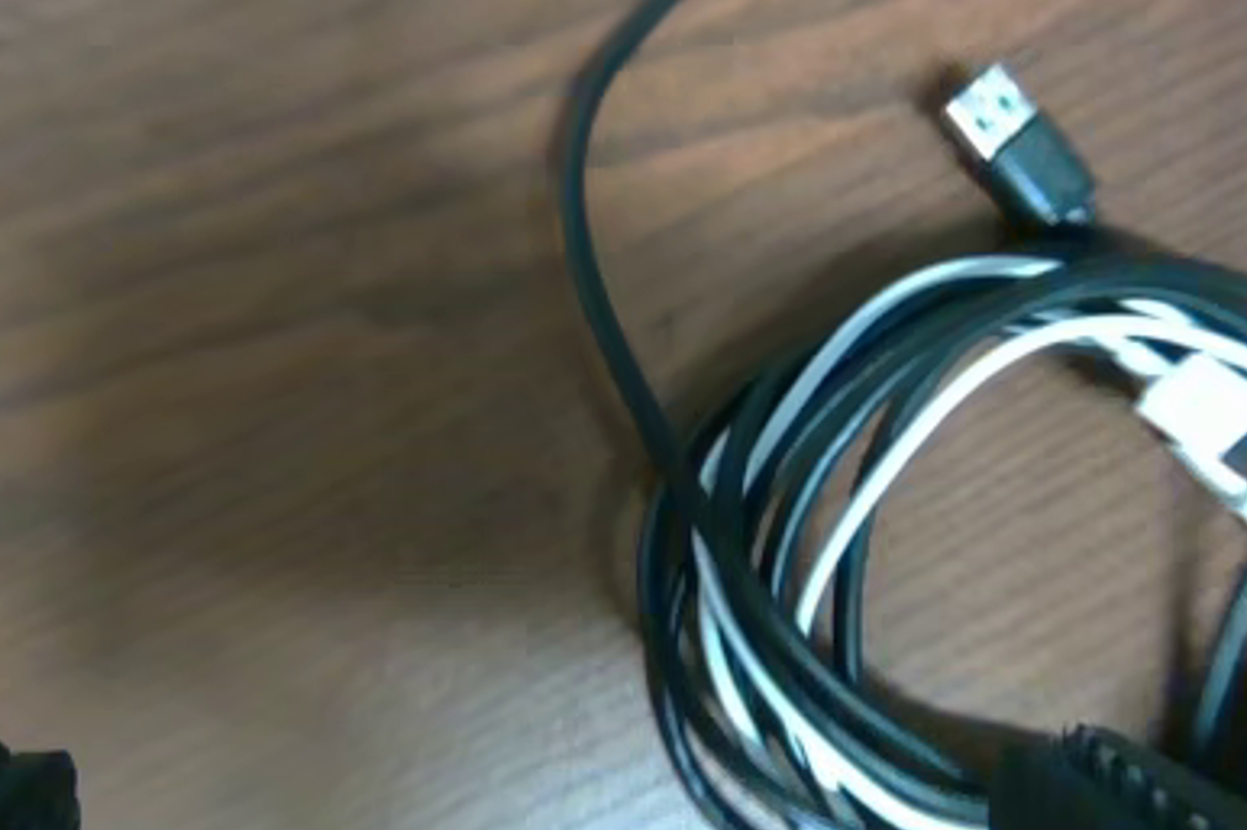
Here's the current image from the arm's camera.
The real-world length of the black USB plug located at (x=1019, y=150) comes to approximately 3.2 centimetres.
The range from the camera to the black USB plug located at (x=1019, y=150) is 18.6 centimetres.
